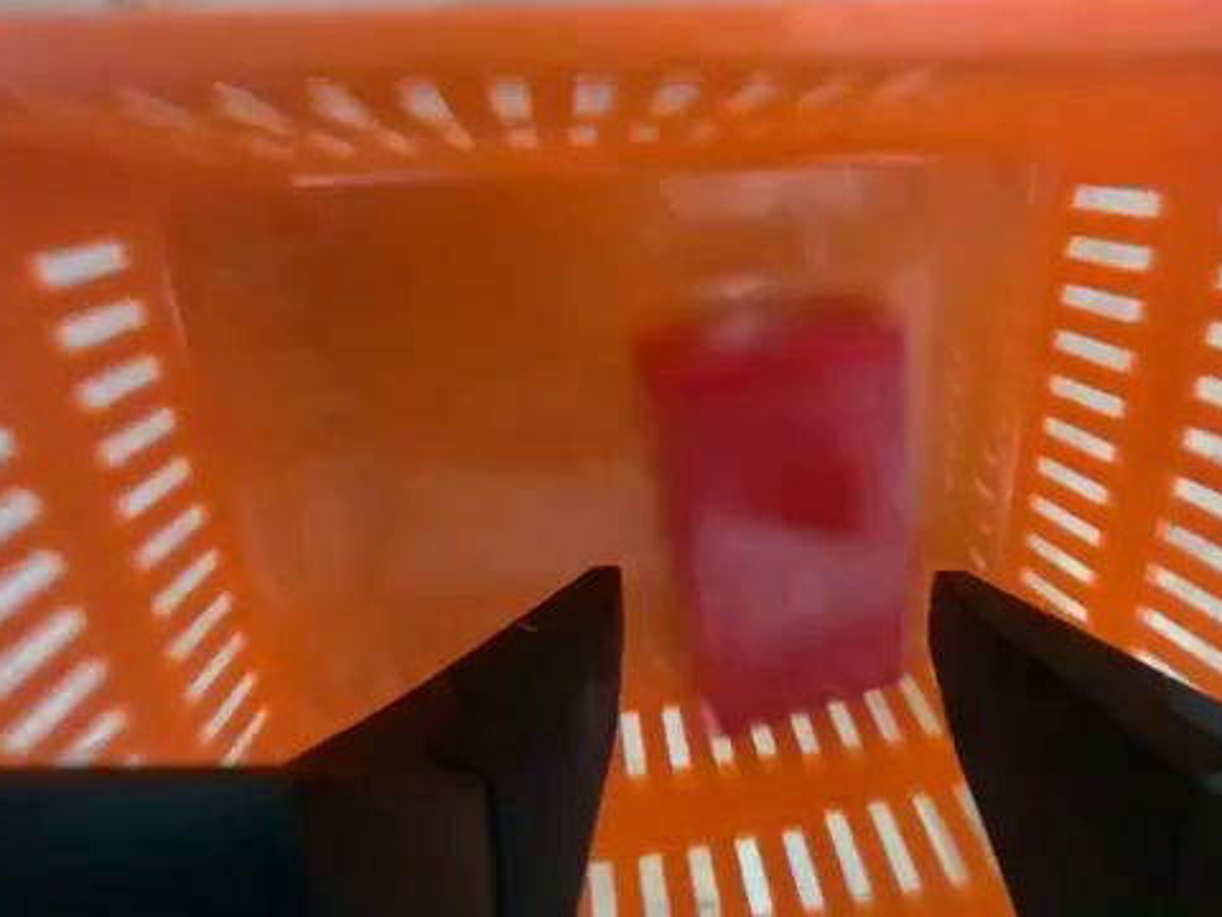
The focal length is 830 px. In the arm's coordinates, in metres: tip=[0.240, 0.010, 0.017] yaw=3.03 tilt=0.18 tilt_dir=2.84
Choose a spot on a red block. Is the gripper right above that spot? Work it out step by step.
Red block: at (775, 485)
Spot straight below the gripper: (749, 540)
Offset right in the image ≈ 0.004 m
Offset up in the image ≈ 0.010 m
Image right, in the arm's axes = (cos(yaw), sin(yaw)) = (cos(3.03), sin(3.03)) = (-0.994, 0.111)
Image up, in the arm's axes = (-sin(yaw), cos(yaw)) = (-0.111, -0.994)
Move = offset right × image right + offset up × image up = 0.004 × (-0.994, 0.111) + 0.010 × (-0.111, -0.994) = (-0.005, -0.009) m
Goal = tip + move = (0.240, 0.010) + (-0.005, -0.009) = (0.235, 0.001) m
Distance to move = √((-0.005)² + (-0.009)²) = 0.010 m
Lined up (within 0.02 m)? 0.010 < 0.02, so yes
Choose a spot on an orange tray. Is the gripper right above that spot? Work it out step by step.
Orange tray: at (189, 383)
Spot straight below the gripper: (749, 540)
Offset right in the image ≈ -0.076 m
Offset up in the image ≈ 0.027 m
Image right, in the arm's axes = (cos(yaw), sin(yaw)) = (cos(3.03), sin(3.03)) = (-0.994, 0.111)
Image up, in the arm's axes = (-sin(yaw), cos(yaw)) = (-0.111, -0.994)
Move = offset right × image right + offset up × image up = -0.076 × (-0.994, 0.111) + 0.027 × (-0.111, -0.994) = (0.073, -0.035) m
Goal = tip + move = (0.240, 0.010) + (0.073, -0.035) = (0.313, -0.025) m
Distance to move = √(0.073² + (-0.035)²) = 0.081 m
Lined up (within 0.02 m)? 0.081 ≥ 0.02, so no
